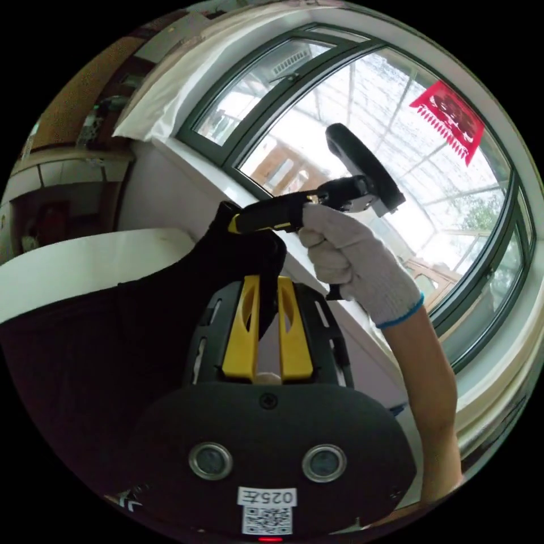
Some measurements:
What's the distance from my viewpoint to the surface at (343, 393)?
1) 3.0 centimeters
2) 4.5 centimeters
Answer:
2)
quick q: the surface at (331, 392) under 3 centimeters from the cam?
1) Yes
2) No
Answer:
2)
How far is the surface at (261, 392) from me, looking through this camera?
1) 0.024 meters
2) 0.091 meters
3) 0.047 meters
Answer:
3)
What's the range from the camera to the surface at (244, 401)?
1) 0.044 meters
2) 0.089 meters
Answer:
1)
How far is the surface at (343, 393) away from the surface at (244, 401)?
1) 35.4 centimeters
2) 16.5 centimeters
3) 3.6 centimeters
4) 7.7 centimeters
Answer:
3)
